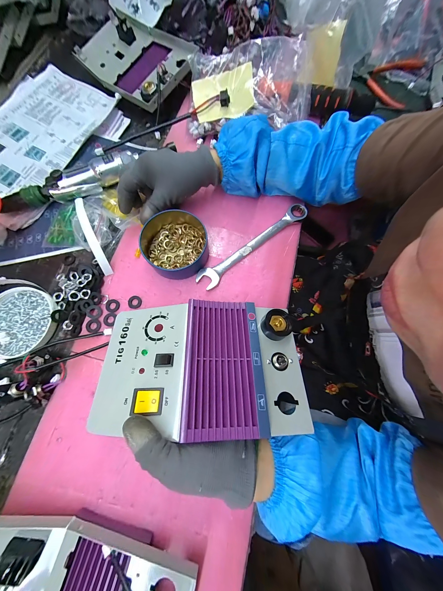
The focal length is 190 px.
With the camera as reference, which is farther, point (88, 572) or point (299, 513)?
point (88, 572)

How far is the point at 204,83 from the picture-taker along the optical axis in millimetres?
345

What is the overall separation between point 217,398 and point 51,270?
1.051 ft

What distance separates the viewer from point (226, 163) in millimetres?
268

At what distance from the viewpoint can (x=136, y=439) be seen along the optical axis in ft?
0.537

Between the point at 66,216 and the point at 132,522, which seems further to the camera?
the point at 66,216

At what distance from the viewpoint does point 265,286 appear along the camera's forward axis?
0.294 metres

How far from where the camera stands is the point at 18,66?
43.4cm

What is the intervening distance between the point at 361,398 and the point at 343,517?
0.669 feet

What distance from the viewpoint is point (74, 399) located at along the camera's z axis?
0.821 ft

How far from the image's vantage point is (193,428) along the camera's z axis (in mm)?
178

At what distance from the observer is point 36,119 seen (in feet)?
1.229

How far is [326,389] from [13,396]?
19.61 inches

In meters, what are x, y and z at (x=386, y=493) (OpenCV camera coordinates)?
(0.185, 0.222, 0.212)

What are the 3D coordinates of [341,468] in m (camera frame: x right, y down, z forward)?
(0.141, 0.203, 0.223)

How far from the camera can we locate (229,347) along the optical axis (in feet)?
0.737

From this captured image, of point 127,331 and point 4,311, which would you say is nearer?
point 127,331

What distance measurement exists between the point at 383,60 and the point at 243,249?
56.9cm

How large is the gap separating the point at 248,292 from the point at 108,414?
222 millimetres

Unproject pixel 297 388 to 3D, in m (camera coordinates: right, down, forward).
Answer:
(0.090, 0.110, 0.224)

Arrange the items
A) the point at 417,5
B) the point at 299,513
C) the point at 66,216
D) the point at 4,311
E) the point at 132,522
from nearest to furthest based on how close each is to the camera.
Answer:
1. the point at 299,513
2. the point at 132,522
3. the point at 4,311
4. the point at 66,216
5. the point at 417,5

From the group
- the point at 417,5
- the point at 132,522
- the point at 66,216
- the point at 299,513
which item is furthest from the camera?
the point at 417,5

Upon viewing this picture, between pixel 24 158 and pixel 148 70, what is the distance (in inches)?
12.48
